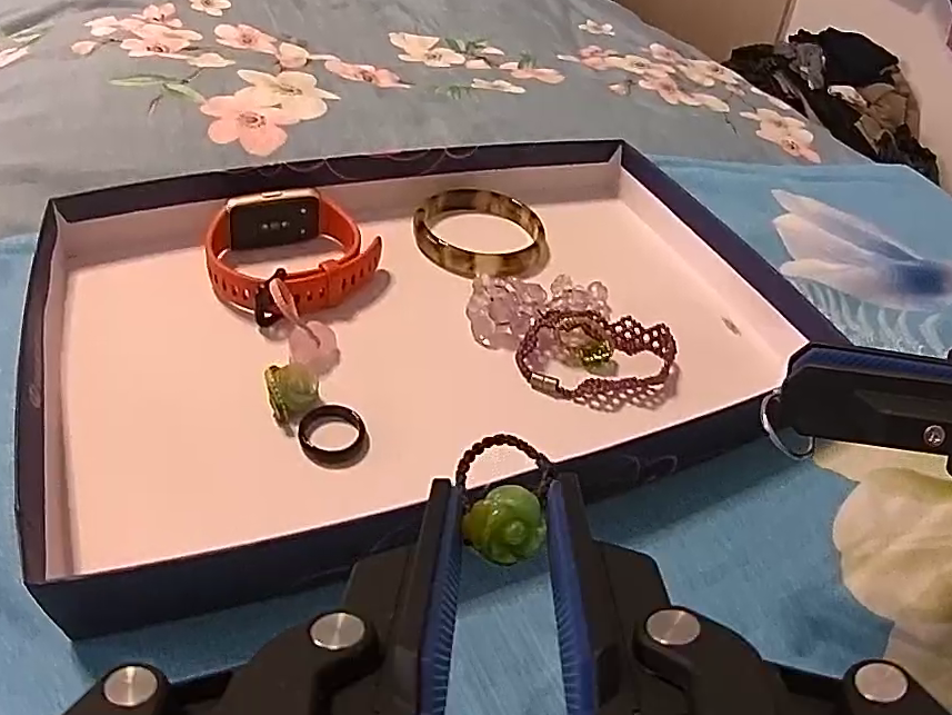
How wide must the gripper open to fit around the small green charm located at [507, 528]? Roughly is fine.
~15 mm
Can you measure the small green charm located at [507, 528] to the orange watch located at [284, 217]? Roughly is fine.
~205 mm
